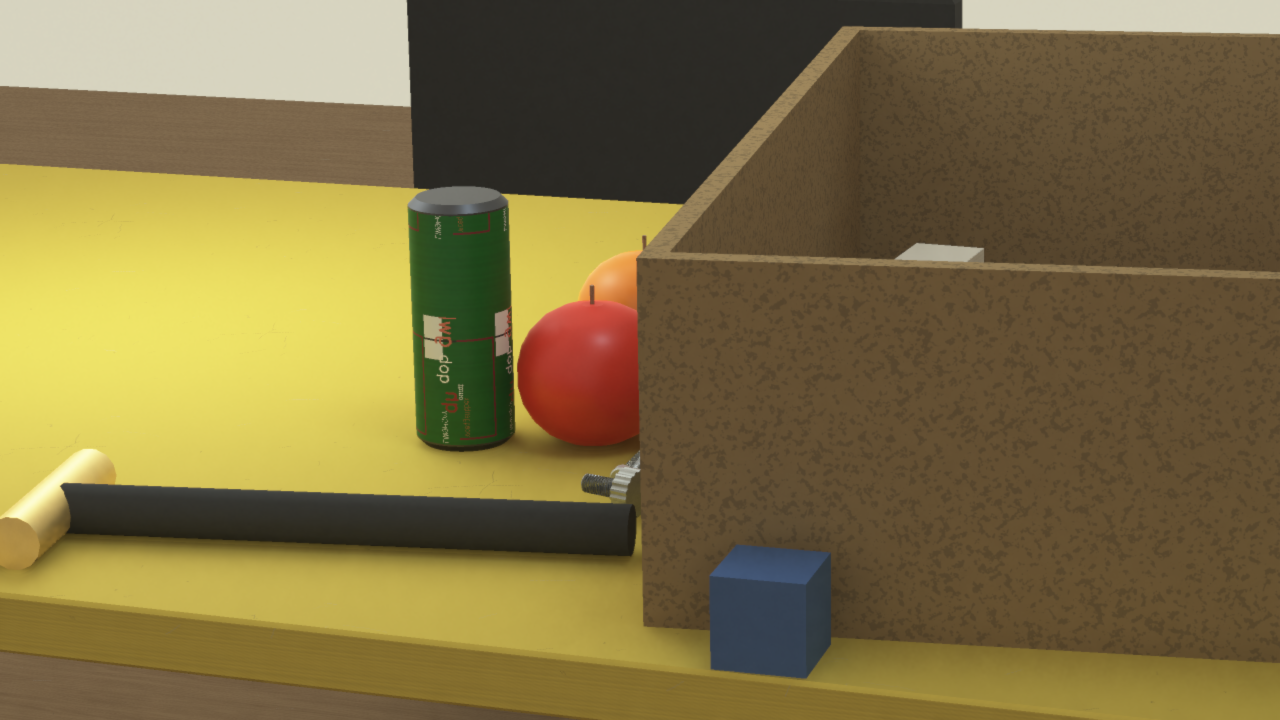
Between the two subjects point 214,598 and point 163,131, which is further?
point 163,131

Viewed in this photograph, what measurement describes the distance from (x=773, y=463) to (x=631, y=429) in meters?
0.29

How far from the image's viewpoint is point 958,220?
194.2 centimetres

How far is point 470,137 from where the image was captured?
10.651ft

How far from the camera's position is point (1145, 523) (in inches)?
53.41

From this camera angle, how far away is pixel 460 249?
5.397ft

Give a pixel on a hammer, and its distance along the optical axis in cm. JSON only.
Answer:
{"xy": [300, 517], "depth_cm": 152.3}

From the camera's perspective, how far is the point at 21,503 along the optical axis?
1521mm

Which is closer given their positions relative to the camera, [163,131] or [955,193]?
[955,193]

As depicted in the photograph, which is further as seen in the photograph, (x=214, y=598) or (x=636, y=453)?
(x=636, y=453)

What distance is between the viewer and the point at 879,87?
1.93m

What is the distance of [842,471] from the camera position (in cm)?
137.9

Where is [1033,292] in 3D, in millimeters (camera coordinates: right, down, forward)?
(167, -29, 1340)

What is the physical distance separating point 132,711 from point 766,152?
1.91m

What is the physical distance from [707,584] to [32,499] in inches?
13.64

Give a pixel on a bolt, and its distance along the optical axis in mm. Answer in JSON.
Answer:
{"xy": [616, 487], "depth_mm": 1560}

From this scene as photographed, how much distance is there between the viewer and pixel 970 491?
1369 millimetres

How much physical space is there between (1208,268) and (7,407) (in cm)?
71.8

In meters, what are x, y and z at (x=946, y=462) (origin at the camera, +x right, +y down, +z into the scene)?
(0.132, 0.044, 1.368)
